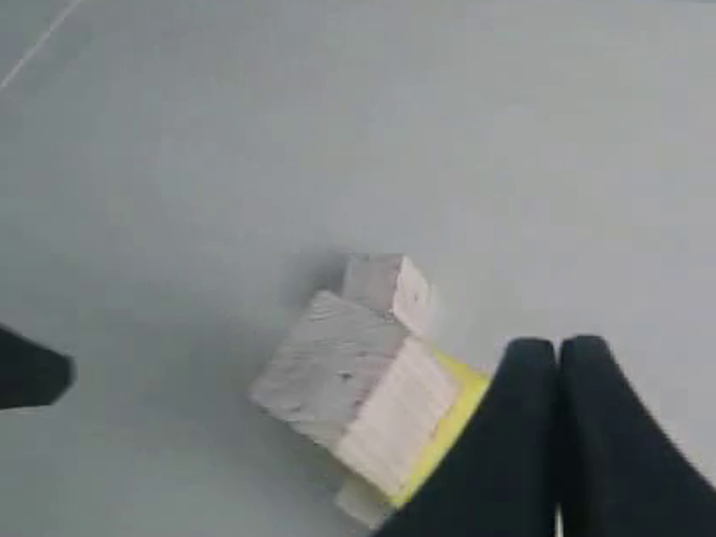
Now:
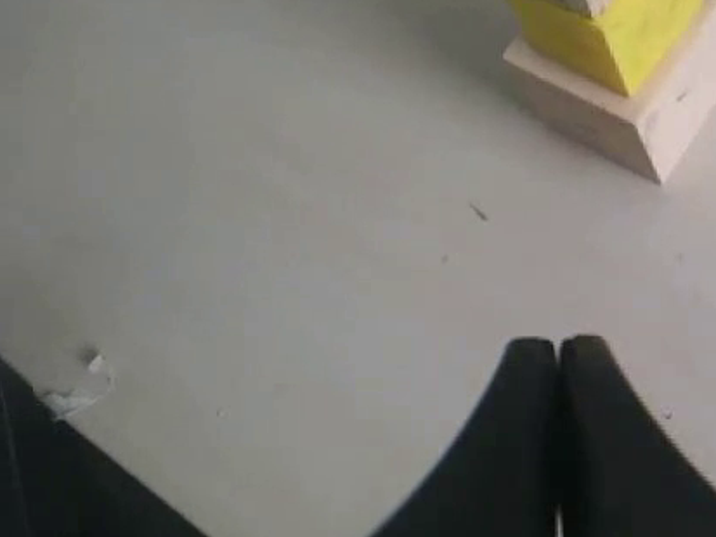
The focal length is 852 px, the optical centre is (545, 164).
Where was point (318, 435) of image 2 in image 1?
out of view
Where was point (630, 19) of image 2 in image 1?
hidden
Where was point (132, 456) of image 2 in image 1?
out of view
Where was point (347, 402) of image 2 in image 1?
out of view
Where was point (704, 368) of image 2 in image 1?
out of view
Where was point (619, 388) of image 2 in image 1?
on the gripper
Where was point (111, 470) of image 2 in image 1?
out of view
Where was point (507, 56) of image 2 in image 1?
[341, 497]
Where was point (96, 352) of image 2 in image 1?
out of view
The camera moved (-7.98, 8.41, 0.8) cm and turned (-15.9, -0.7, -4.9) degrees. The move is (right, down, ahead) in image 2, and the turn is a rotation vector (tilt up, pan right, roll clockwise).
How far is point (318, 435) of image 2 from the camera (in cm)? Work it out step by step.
Match in image 1: out of view, so can't triangulate
Depth by eye: about 46.3 cm
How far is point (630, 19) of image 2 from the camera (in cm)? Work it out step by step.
Match in image 1: hidden, so can't triangulate
Depth by eye: about 35.2 cm
